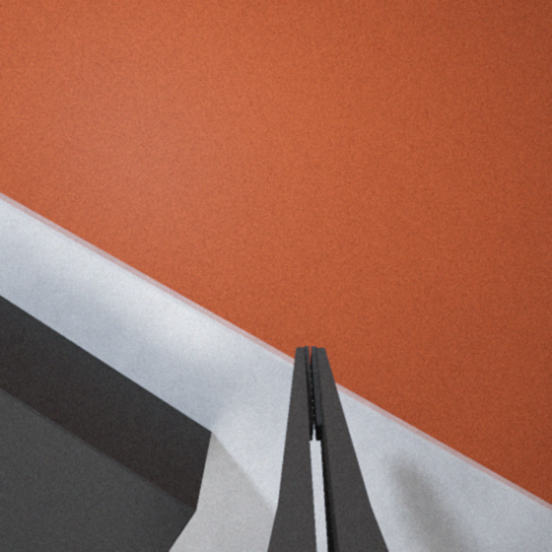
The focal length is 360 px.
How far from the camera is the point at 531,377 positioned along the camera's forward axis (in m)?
1.125

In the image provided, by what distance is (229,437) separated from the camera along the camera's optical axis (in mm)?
211

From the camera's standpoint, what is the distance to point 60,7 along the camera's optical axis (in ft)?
3.266

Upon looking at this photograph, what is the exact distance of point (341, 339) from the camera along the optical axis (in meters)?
1.067

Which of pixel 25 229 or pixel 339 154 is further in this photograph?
pixel 339 154

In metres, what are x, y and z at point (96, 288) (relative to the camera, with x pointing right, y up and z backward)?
(-0.102, -0.007, -0.204)

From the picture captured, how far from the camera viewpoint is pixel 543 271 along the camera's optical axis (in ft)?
3.706

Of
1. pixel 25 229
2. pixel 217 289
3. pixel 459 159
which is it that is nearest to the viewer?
pixel 25 229

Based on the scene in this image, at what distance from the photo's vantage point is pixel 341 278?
3.504ft

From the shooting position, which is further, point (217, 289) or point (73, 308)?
point (217, 289)

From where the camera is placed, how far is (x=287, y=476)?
10.0cm

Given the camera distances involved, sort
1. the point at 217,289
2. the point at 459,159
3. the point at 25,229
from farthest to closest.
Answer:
the point at 459,159, the point at 217,289, the point at 25,229

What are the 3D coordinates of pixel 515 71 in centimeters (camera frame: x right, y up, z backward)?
(74.6, 63.8, -112.3)

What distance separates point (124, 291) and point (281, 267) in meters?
0.853

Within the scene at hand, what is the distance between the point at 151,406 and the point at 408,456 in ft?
0.513

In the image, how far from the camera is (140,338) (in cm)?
20.6

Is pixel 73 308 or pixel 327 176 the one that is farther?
pixel 327 176

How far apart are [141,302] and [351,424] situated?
14.4 cm

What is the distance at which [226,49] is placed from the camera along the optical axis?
1.038 meters

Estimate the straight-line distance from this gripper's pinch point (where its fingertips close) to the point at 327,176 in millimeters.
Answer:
980

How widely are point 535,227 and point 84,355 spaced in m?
1.323

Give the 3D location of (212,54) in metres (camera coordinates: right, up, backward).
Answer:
(-0.183, 0.636, -1.034)

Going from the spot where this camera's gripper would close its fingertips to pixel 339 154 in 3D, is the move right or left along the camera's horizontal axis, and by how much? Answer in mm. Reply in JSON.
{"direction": "right", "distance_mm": 175}

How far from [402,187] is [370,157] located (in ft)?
0.443

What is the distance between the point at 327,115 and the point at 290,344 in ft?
2.245

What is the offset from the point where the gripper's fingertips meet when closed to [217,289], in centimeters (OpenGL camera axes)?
(-18.3, -0.5, -88.2)
